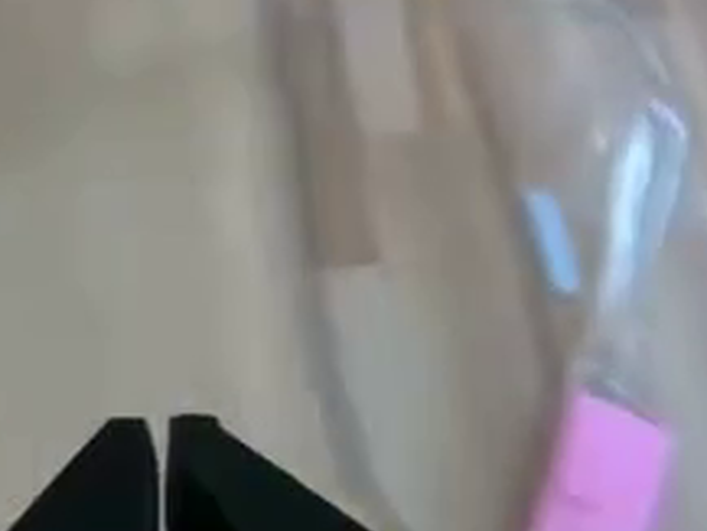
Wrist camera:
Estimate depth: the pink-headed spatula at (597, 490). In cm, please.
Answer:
Estimated at 34.6 cm.
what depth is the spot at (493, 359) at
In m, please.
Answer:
Approximately 0.364 m.
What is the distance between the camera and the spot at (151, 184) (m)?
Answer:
The camera is 0.374 m from the spot at (151, 184).
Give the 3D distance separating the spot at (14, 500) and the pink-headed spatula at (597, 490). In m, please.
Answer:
That's roughly 0.177 m.
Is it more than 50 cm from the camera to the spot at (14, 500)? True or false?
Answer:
False
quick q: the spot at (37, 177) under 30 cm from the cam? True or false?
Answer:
False
